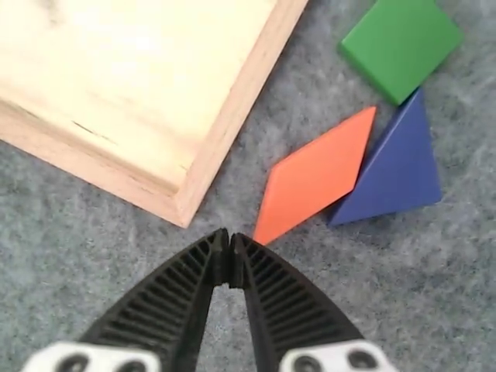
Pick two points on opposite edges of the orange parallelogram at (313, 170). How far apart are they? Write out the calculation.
Physical span ≈ 2.6 cm
Edges: (299, 148), (333, 202)
Span in the image = √((333 - 299)² + (202 - 148)²) = 64 px
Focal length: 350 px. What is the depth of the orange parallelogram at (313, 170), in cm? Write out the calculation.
Depth = focal length · physical span / span in the image = 350 · 2.6 / 64 = 14.2 cm
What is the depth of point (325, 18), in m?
0.143
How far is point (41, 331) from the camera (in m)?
0.156
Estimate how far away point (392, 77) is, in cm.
14.2
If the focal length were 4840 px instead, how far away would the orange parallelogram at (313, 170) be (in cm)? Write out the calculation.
Depth = focal length · physical span / span in the image = 4840 · 2.6 / 64 = 196.6 cm
